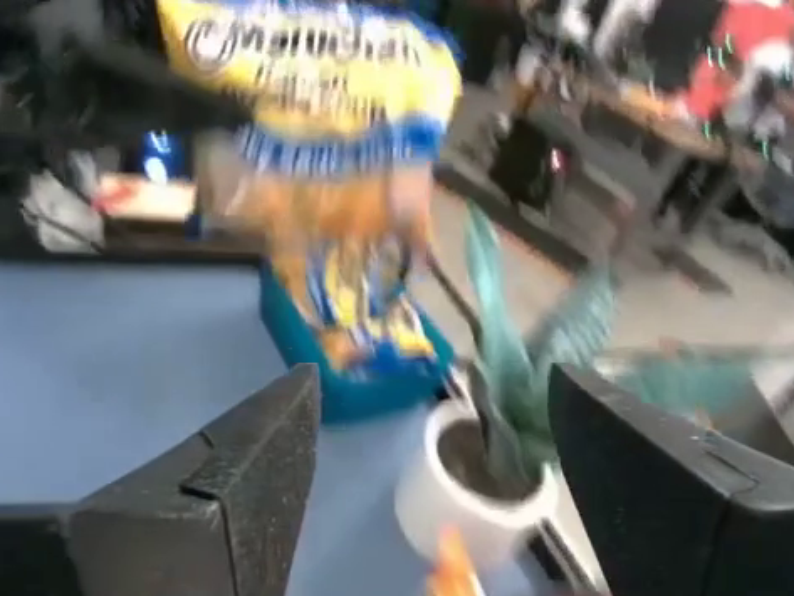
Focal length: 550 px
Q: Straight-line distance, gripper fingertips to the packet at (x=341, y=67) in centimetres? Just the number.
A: 19.1
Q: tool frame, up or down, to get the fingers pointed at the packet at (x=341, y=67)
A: up
